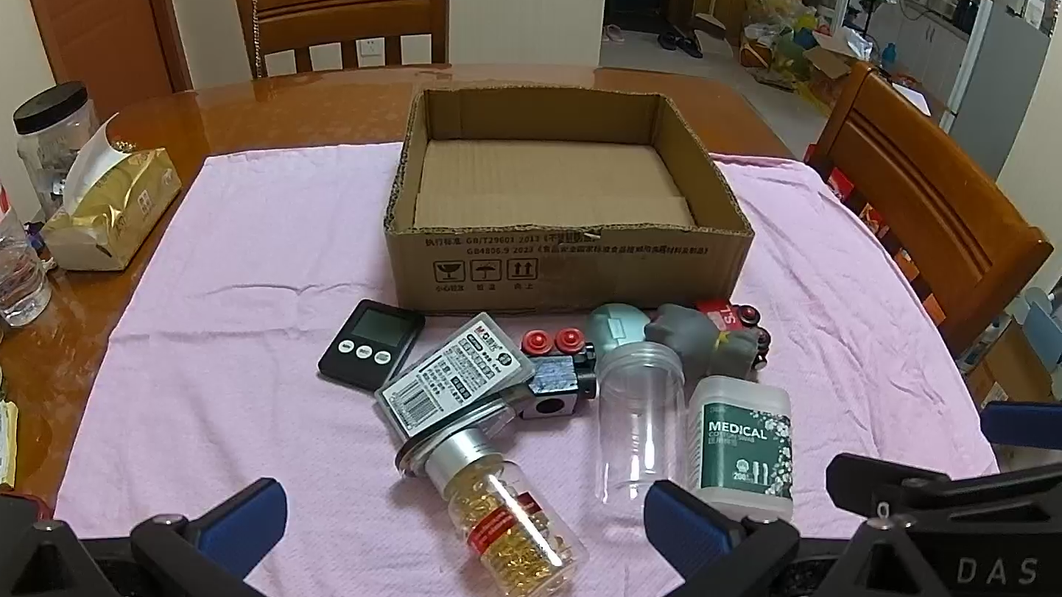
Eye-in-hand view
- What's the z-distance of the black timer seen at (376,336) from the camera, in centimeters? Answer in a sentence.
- In this image, the depth of the black timer seen at (376,336) is roughly 38.0 centimeters.
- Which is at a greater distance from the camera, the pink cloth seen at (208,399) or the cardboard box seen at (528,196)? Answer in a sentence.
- When the pink cloth seen at (208,399) and the cardboard box seen at (528,196) are compared by camera distance, the farther is the cardboard box.
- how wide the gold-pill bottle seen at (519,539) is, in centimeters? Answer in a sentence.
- Measured across, the gold-pill bottle seen at (519,539) comes to 4.3 centimeters.
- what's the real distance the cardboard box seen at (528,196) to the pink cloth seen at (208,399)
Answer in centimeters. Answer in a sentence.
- The direct distance between the cardboard box seen at (528,196) and the pink cloth seen at (208,399) works out to 31.6 centimeters.
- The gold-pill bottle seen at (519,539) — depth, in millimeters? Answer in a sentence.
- The camera sees the gold-pill bottle seen at (519,539) at a depth of 254 millimeters.
